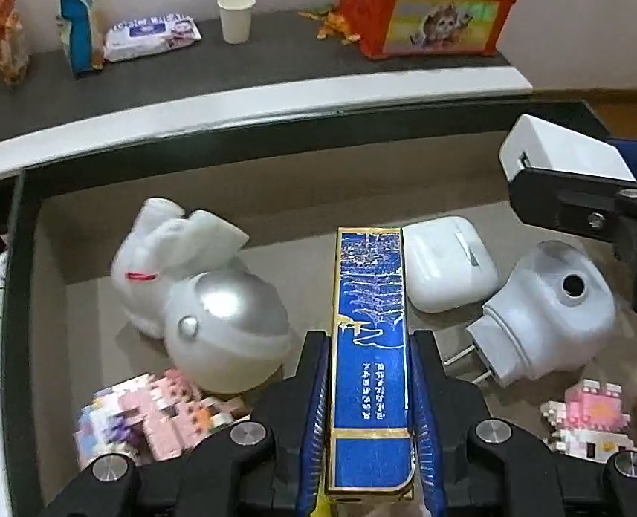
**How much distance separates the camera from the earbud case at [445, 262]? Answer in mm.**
185

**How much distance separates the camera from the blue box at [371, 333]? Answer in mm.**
107

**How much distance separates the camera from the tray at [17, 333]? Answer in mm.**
128

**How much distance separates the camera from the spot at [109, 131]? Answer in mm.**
671

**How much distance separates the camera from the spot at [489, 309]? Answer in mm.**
165

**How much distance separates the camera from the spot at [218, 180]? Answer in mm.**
187

